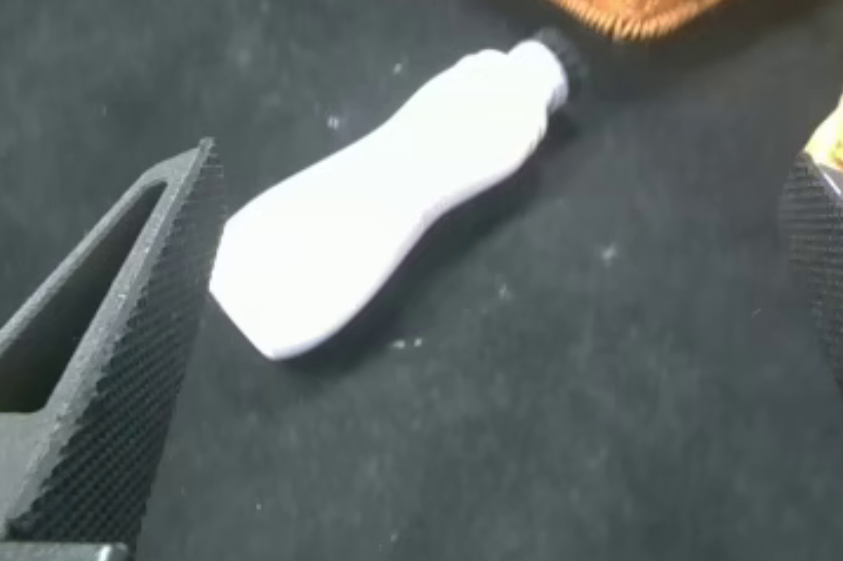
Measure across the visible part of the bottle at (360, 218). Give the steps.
True span ≈ 14.1 cm
Edge pixels: (230, 316), (561, 67)
Apparent span = sqrt((561 - 230)^2 + (316 - 67)^2) = 414 px
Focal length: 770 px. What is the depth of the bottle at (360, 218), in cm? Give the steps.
Depth = focal length * true span / apparent span = 770 * 14.1 / 414 = 26.2 cm
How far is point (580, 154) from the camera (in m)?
0.282
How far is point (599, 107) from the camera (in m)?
0.295
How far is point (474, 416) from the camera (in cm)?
22.6
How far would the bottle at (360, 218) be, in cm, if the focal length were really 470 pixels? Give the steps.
Depth = focal length * true span / apparent span = 470 * 14.1 / 414 = 16.0 cm
